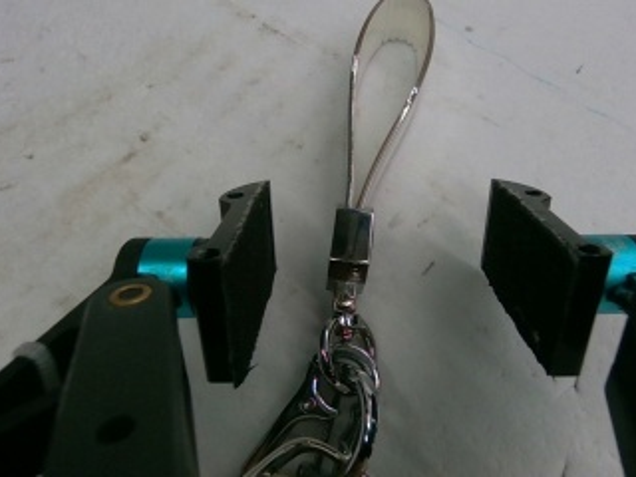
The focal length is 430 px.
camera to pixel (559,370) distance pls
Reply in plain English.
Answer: The distance between the lens and pixel (559,370) is 73 mm.
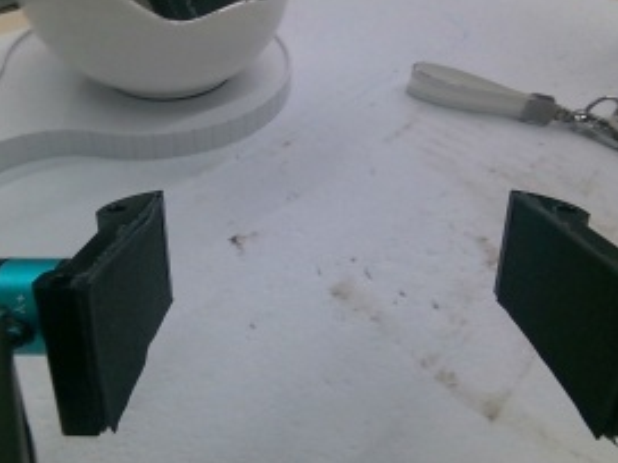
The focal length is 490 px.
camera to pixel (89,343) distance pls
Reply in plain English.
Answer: The distance between the lens and pixel (89,343) is 71 mm.
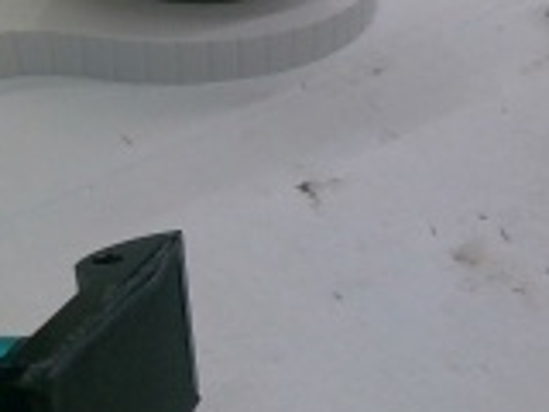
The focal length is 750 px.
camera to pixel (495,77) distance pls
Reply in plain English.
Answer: The distance between the lens and pixel (495,77) is 276 mm.
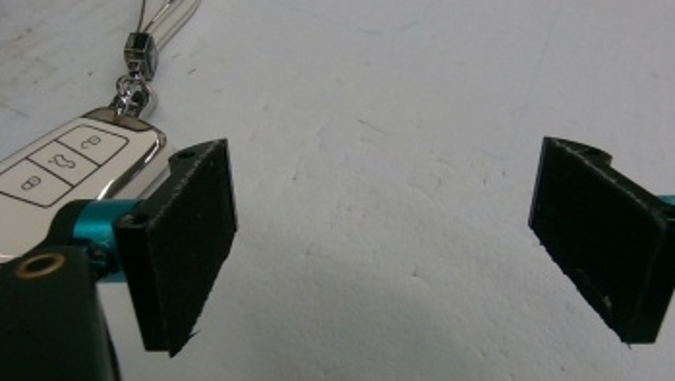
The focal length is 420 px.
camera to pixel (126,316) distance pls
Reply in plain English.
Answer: The distance between the lens and pixel (126,316) is 116 mm.
